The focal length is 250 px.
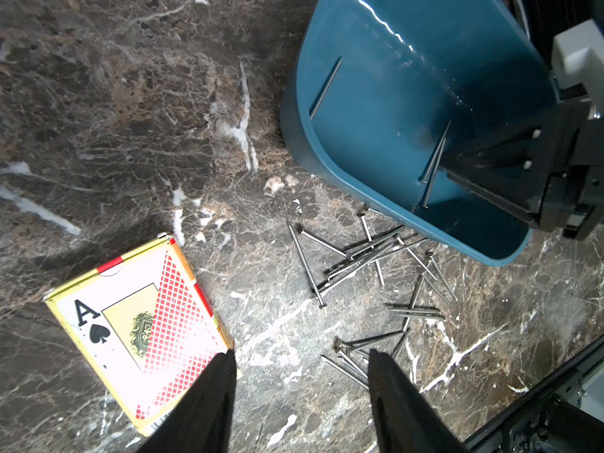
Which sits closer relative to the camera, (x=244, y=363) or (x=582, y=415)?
(x=244, y=363)

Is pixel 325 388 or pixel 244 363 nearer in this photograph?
pixel 244 363

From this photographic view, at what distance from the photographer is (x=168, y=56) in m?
0.159

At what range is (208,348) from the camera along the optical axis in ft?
0.556

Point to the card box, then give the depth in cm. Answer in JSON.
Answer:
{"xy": [135, 325], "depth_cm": 15.2}

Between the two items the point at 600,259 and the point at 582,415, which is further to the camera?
the point at 600,259

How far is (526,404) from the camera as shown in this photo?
1.229 feet

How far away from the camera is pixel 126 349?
15.1 centimetres

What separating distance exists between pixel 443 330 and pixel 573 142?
0.209 meters

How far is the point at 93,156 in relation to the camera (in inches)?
5.90

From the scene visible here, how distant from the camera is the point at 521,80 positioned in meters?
0.224

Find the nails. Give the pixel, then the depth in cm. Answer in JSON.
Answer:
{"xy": [379, 257], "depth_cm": 23.8}

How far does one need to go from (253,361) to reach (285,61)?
0.218m

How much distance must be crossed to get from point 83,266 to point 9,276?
0.033 m

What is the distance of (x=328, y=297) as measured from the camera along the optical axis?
226 mm

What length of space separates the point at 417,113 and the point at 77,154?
0.266 meters

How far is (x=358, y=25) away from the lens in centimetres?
20.6

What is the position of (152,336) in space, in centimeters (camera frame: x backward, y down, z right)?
(-15.6, 6.2, -9.1)

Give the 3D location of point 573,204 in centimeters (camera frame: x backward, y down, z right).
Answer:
(-15.4, -1.3, 16.6)
